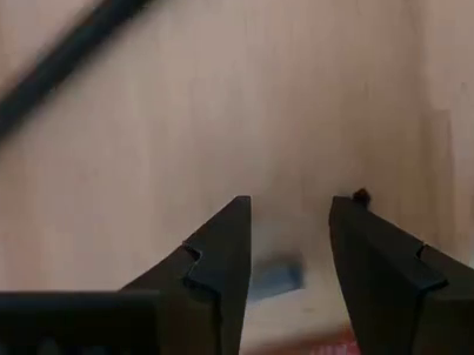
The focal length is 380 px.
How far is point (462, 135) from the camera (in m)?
0.10
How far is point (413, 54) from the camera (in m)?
0.10
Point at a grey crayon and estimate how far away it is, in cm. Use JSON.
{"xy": [276, 276], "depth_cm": 10.9}
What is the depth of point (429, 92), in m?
0.10
